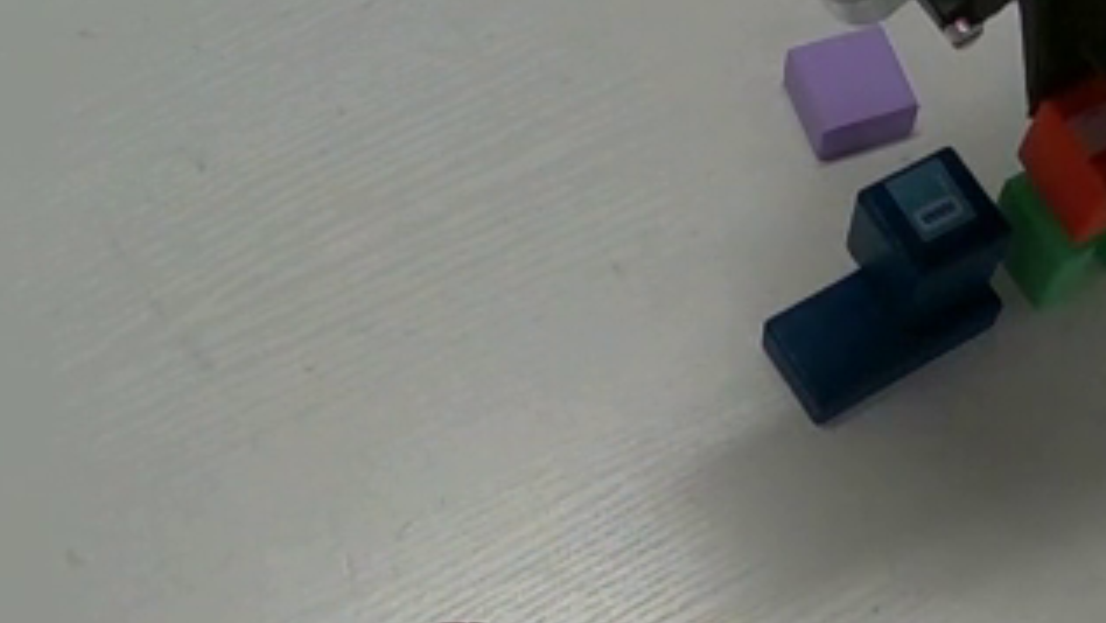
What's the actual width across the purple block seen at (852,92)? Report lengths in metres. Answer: 0.032 metres
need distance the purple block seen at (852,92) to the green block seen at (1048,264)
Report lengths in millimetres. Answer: 76 millimetres
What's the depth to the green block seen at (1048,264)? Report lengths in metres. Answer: 0.370 metres
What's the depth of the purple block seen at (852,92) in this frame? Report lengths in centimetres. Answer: 39.2 centimetres
